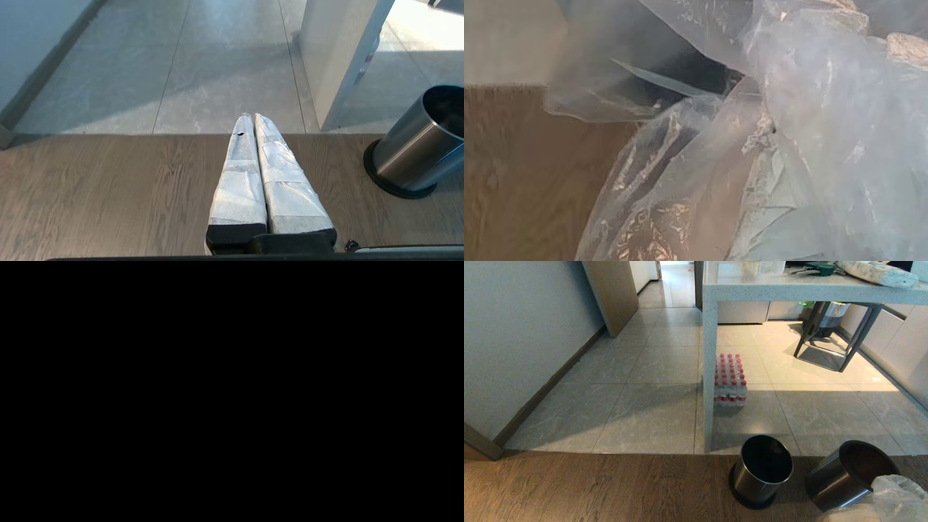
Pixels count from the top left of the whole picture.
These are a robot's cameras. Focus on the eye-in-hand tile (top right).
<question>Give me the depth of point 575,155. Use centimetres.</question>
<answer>about 87.9 cm</answer>
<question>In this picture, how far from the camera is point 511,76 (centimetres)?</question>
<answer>about 98.1 cm</answer>
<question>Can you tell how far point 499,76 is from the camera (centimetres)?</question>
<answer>about 98.5 cm</answer>
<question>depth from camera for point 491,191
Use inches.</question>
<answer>about 34.3 in</answer>
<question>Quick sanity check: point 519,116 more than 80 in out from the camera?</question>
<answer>nope</answer>
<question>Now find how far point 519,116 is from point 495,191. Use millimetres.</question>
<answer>about 127 mm</answer>
